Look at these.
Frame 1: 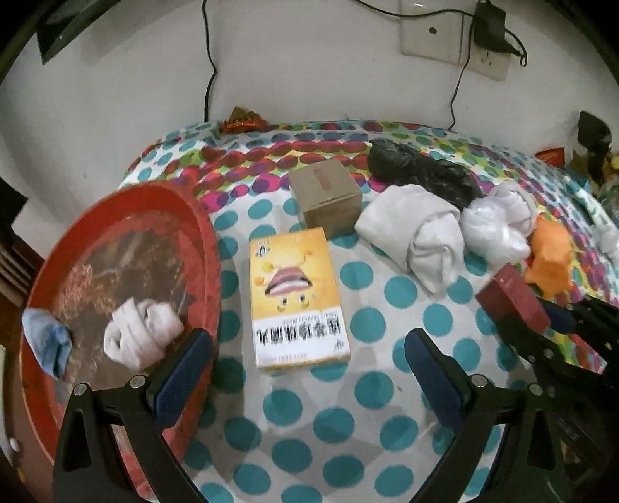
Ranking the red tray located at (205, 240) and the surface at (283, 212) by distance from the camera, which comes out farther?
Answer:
the surface at (283, 212)
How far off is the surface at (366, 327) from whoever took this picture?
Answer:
approximately 15.1 centimetres
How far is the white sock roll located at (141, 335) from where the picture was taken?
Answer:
approximately 12.6 centimetres
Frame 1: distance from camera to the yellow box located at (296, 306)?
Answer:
approximately 13.1 centimetres
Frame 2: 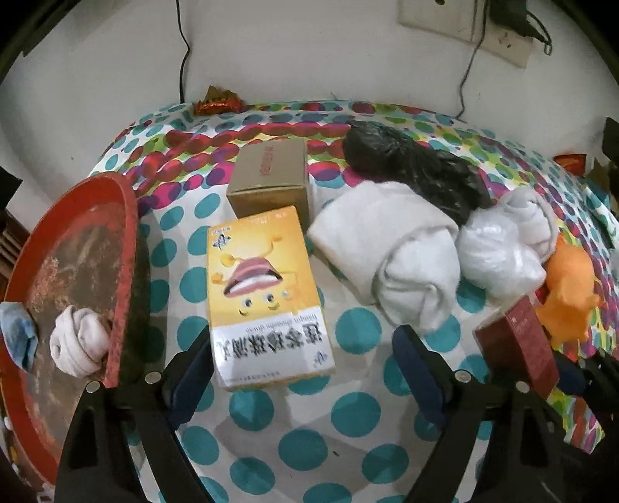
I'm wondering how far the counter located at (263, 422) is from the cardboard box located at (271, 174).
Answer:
approximately 13.0 centimetres
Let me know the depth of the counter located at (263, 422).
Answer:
approximately 10.1 centimetres
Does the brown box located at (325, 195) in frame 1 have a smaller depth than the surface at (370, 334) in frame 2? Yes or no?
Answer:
no
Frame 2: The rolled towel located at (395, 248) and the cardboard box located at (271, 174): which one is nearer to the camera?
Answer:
the rolled towel
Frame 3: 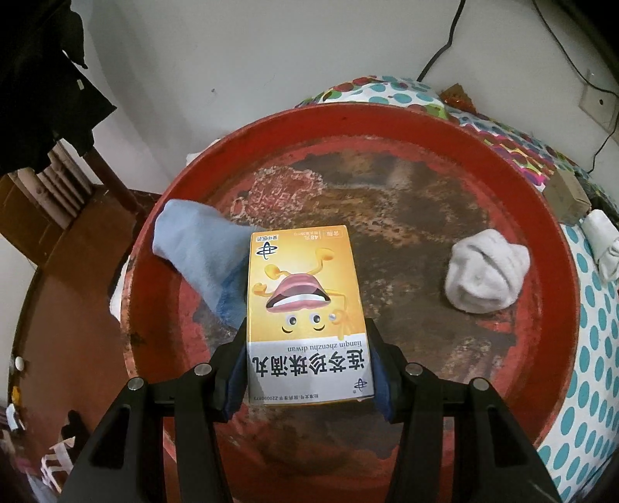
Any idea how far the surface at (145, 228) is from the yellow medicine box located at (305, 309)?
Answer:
approximately 13.6 centimetres
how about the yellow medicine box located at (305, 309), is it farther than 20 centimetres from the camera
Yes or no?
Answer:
no
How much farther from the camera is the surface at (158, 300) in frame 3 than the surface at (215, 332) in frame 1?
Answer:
2.6 centimetres
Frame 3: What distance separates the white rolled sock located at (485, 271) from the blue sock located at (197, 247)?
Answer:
approximately 16.4 centimetres
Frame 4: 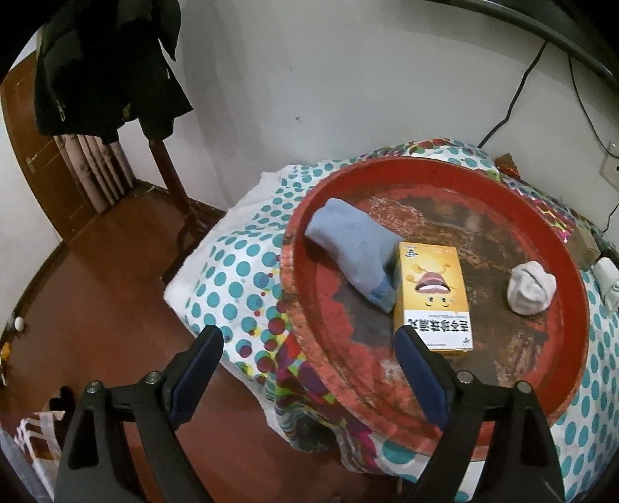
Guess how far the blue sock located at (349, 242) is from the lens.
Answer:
approximately 17.7 centimetres
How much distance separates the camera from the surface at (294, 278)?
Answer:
approximately 16.1 centimetres
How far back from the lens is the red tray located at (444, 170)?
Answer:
approximately 27.1 centimetres
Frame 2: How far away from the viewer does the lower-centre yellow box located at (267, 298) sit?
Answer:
approximately 10.1 centimetres
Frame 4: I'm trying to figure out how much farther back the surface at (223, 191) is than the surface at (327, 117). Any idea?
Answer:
approximately 51.5 centimetres
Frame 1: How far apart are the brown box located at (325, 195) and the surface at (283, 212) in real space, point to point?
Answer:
approximately 6.4 centimetres
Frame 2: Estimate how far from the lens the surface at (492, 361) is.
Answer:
approximately 9.8 centimetres
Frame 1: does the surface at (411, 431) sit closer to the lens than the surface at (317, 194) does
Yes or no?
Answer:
yes
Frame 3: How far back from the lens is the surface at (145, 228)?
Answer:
approximately 14.6 centimetres
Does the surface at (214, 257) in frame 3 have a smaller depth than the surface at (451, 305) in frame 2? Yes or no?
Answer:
no
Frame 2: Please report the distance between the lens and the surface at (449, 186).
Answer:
approximately 11.4 centimetres
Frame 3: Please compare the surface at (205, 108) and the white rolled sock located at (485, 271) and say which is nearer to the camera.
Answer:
the white rolled sock located at (485, 271)
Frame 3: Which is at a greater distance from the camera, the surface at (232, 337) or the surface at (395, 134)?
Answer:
the surface at (395, 134)
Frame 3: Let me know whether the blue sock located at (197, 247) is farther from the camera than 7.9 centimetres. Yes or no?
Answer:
yes
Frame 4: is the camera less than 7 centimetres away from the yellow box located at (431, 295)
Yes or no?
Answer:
no
